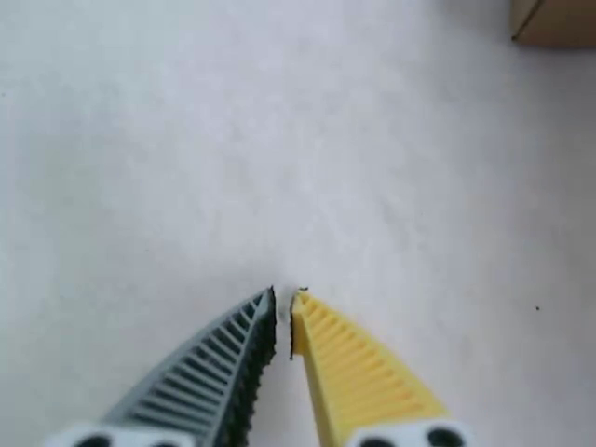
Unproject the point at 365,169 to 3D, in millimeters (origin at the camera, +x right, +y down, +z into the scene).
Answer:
(27, -22, 165)

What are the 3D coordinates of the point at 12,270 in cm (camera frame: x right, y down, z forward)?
(-12.4, 2.0, 18.4)

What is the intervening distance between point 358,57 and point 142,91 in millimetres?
98

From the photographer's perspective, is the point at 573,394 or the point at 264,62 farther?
the point at 264,62

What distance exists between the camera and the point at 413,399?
8.6 cm

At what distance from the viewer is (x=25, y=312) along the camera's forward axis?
0.178m

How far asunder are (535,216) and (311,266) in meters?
0.082

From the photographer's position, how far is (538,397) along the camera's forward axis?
0.449ft

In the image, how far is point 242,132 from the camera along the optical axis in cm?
17.9

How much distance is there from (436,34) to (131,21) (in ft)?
0.464

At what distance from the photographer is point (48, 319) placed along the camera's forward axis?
175 mm

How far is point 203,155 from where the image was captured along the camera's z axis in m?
0.178

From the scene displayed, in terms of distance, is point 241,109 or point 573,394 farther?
point 241,109

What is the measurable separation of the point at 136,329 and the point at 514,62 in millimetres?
181

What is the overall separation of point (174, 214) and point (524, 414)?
0.476 feet

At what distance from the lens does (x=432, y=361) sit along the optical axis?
145 mm

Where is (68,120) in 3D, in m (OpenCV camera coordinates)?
(-0.107, -0.049, 0.197)

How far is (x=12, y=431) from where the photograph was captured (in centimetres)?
16.8

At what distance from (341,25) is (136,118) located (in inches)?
3.89

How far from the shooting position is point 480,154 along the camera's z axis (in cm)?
15.9
